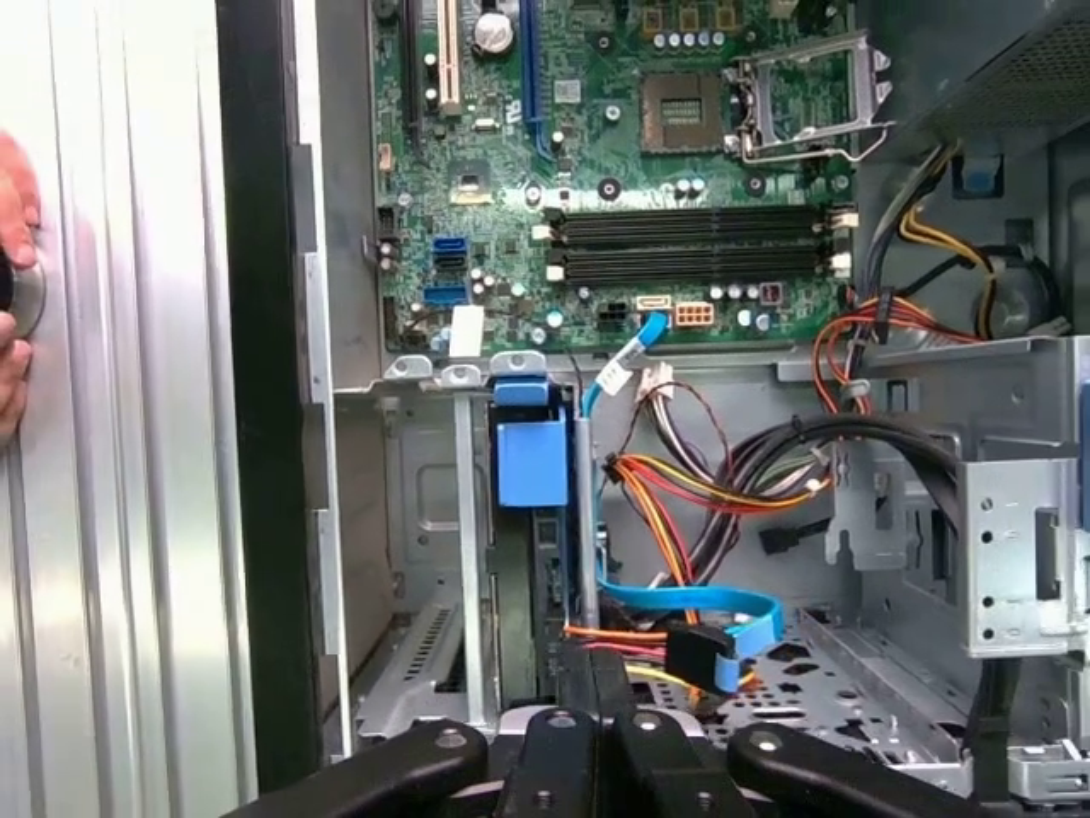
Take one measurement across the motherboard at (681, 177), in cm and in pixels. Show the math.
Physical span ≈ 24.4 cm
Opposite edges: (377, 177), (852, 177)
Span in the image = 852 - 377 = 475 px
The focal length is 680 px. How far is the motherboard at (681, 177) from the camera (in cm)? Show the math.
Distance from the camera = focal length * physical span / span in the image = 680 * 24.4 / 475 = 34.9 cm
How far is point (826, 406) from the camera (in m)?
0.34
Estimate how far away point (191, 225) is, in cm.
36.7
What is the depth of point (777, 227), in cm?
33.9
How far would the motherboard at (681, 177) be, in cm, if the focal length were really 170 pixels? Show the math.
Distance from the camera = focal length * physical span / span in the image = 170 * 24.4 / 475 = 8.7 cm
